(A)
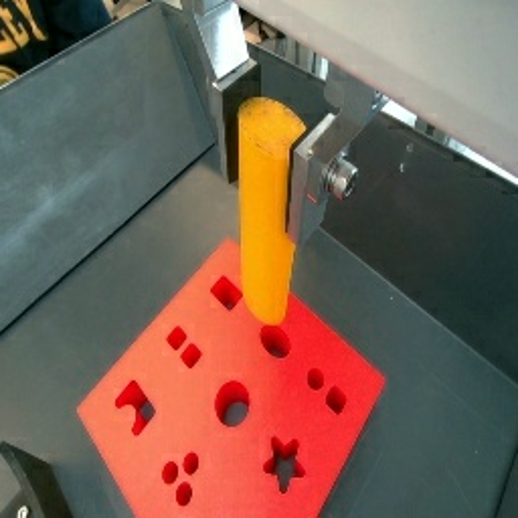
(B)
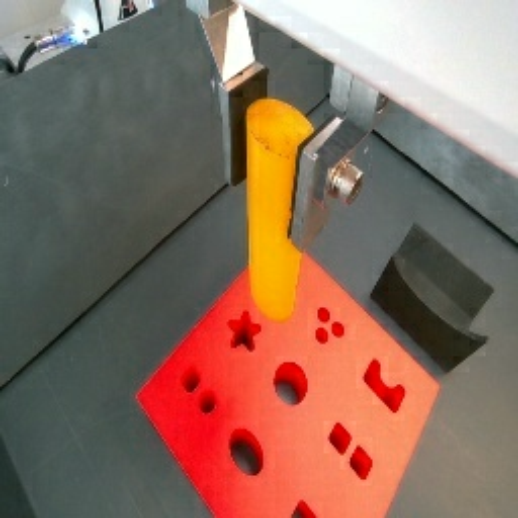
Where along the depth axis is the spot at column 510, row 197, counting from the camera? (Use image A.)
29.5 cm
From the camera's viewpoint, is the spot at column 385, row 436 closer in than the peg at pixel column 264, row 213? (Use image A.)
No
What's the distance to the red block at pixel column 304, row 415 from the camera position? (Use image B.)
31.9 cm
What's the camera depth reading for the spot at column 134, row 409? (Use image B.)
35.8 cm
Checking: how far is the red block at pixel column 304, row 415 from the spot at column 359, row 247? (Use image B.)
23.2 cm
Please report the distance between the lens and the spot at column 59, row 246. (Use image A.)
46.5 cm
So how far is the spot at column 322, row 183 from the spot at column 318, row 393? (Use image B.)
24.8 cm
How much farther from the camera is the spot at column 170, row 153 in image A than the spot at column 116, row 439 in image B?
20.6 cm
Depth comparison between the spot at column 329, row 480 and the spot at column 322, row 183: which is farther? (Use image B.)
The spot at column 329, row 480
